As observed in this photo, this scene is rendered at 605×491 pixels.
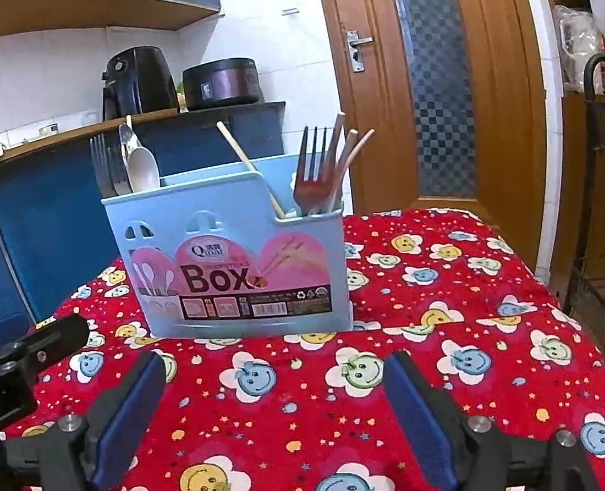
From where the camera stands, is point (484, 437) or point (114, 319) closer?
point (484, 437)

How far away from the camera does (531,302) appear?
259 mm

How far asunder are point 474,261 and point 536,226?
47.61 inches

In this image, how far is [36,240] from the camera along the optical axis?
0.527 m

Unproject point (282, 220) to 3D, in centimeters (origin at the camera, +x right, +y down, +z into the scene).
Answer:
(-1.4, -1.7, 23.0)

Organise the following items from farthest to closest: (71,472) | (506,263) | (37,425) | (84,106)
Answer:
(84,106) > (506,263) > (37,425) > (71,472)

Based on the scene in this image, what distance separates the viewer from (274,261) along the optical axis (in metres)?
0.242

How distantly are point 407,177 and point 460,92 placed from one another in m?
0.439

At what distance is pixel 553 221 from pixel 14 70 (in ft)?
7.046

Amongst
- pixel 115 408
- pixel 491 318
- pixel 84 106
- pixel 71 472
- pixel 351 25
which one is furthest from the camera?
pixel 351 25

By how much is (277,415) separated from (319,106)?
1420 mm

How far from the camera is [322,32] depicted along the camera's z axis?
125.0 centimetres

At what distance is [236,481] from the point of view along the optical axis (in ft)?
0.479

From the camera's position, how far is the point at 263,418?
0.620 ft

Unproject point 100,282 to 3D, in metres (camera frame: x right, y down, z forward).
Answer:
(-0.297, 0.052, 0.433)

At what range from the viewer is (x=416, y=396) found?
8.5 centimetres

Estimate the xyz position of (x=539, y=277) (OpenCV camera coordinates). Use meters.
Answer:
(1.091, 0.128, 1.263)

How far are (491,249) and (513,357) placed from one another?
193 millimetres

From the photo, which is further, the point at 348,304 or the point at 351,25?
the point at 351,25

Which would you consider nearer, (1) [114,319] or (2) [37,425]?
(2) [37,425]

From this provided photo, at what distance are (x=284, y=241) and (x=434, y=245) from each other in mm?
234

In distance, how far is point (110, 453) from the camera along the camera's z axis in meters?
0.059

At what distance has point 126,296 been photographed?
381mm
